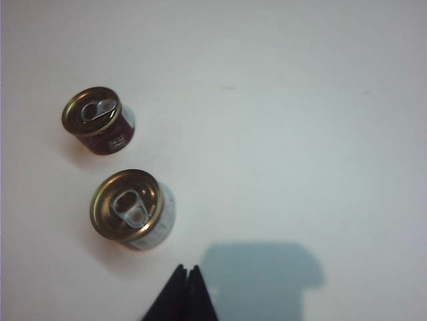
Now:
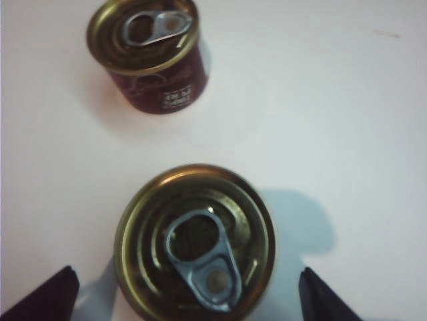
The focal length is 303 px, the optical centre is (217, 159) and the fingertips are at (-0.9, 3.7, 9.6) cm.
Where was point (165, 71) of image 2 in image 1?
[106, 130]
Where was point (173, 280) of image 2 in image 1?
[118, 221]
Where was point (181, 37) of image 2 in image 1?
[111, 111]
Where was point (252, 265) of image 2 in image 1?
[152, 207]
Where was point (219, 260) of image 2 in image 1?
[138, 208]
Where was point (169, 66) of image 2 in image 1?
[107, 127]
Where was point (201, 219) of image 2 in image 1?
[128, 194]
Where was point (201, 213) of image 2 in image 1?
[128, 191]
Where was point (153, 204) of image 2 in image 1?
[106, 192]
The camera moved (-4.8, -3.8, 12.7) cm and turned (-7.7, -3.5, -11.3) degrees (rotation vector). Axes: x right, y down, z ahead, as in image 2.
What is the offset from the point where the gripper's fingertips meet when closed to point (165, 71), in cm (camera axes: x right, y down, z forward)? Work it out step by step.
Same point in image 1: (106, 130)
Lens distortion: small
Without the rotation = (106, 130) rotated by (7.7, 3.5, 11.3) degrees = (136, 70)
Shift in x = 136 − 165 = -29 px
Pixels from centre = 136 − 217 = -81 px
Depth = (focal length × move right − pixels from centre × move ahead) / shift = (303 × (-4.8) − (-81) × 12.7) / (-29) = (-1454.4 − (-1028.7)) / (-29) = -425.7 / (-29) = 14.7 cm
Right of the camera = (x − centre x) × depth / focal length = (165 − 217) × 14.7 / 303 = -2.5 cm
Down from the camera = (y − centre y) × depth / focal length = (71 − 159) × 14.7 / 303 = -4.3 cm
From the fingertips = (right, down, depth) − fingertips = (-2.5, -4.3, 14.7) − (-0.9, 3.7, 9.6) = (-1.6, -8.0, 5.1) cm
Would closing now pinch that exact spot? no
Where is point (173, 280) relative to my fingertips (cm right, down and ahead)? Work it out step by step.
Same point in image 1: (118, 221)
Lens distortion: small
Without the rotation = (118, 221) rotated by (7.7, 3.5, 11.3) degrees = (133, 161)
Shift in y = 161 − 280 = -119 px
Pixels from centre = 161 − 159 = 2 px
Depth = (focal length × move down − pixels from centre × move ahead) / shift = (303 × (-3.8) − 2 × 12.7) / (-119) = (-1151.4 − 25.4) / (-119) = -1176.8 / (-119) = 9.9 cm
Right of the camera = (x − centre x) × depth / focal length = (173 − 217) × 9.9 / 303 = -1.4 cm
Down from the camera = (y − centre y) × depth / focal length = (280 − 159) × 9.9 / 303 = 4.0 cm
From the fingertips = (right, down, depth) − fingertips = (-1.4, 4.0, 9.9) − (-0.9, 3.7, 9.6) = (-0.5, 0.3, 0.3) cm
Would closing now pinch that exact spot? yes
